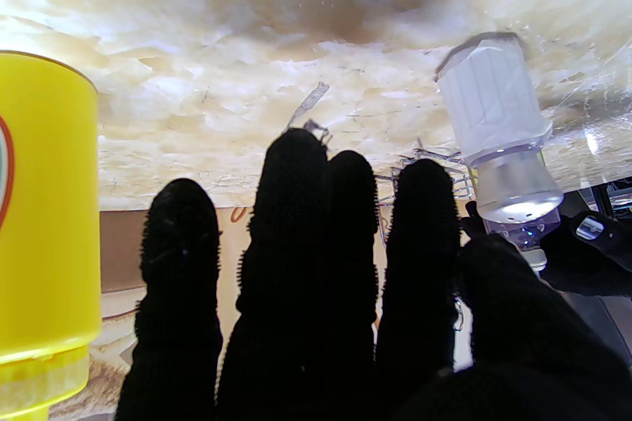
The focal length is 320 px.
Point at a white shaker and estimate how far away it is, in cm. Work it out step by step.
Location: (499, 128)
Endpoints: (472, 37), (533, 220)
Apparent size = √((533 − 472)² + (220 − 37)²) = 193 px
True size ≈ 9.8 cm
Distance = focal length × true size ÷ apparent size = 320 × 9.8 ÷ 193 = 16.2 cm
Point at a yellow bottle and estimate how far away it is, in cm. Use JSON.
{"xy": [36, 204], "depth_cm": 11.8}
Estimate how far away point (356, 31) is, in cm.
14.5
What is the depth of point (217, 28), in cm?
13.1
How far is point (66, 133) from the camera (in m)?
0.13
